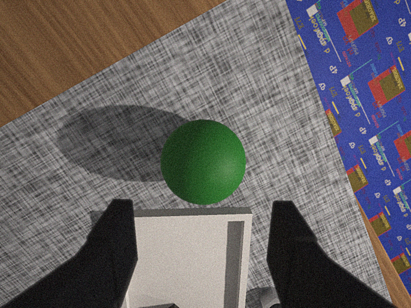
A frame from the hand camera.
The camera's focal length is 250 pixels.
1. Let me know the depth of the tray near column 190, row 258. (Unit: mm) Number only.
219
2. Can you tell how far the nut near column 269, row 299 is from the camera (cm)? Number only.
23.0
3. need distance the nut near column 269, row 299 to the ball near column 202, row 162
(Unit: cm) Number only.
17.1
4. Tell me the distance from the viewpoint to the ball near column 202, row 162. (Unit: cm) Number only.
13.8
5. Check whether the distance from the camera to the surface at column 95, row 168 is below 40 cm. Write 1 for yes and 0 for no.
1
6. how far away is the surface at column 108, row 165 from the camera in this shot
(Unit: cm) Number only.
19.1
